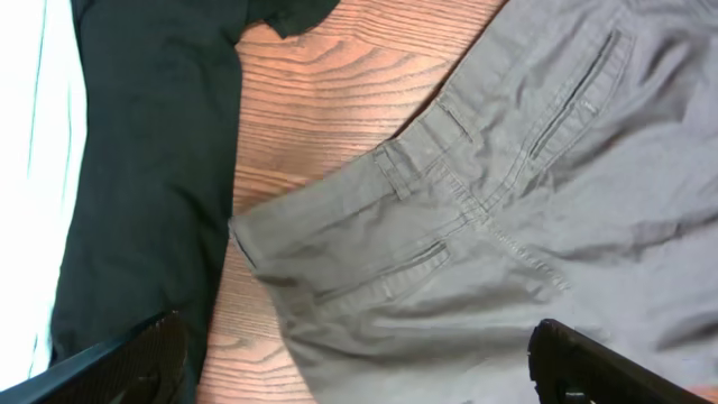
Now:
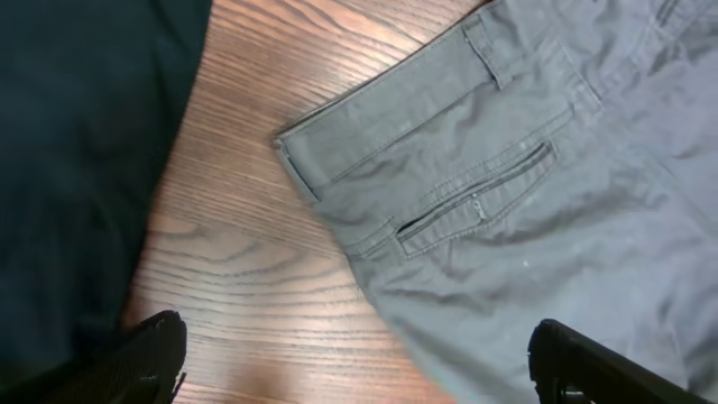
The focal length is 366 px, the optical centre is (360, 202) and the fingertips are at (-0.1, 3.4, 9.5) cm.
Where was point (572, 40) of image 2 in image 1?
[457, 168]
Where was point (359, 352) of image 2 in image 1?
out of view
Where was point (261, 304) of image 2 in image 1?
[292, 391]
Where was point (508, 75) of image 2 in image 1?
[407, 190]
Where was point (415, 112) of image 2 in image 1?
[336, 213]
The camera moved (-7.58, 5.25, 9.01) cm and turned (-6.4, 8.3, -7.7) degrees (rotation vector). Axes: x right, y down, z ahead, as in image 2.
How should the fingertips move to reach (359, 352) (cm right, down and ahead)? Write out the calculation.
Same point in image 1: out of view, so can't triangulate
Estimated depth ≈ 28.5 cm
Right of the camera = (x - centre x) × depth / focal length = (359 - 360) × 28.5 / 366 = -0.1 cm
Down from the camera = (y - centre y) × depth / focal length = (352 - 202) × 28.5 / 366 = 11.7 cm
Offset = (right, down, depth) - fingertips = (-0.1, 11.7, 28.5) - (-0.1, 3.4, 9.5) = (0.0, 8.3, 19.0) cm
If I closed now, would that point be between the fingertips? no
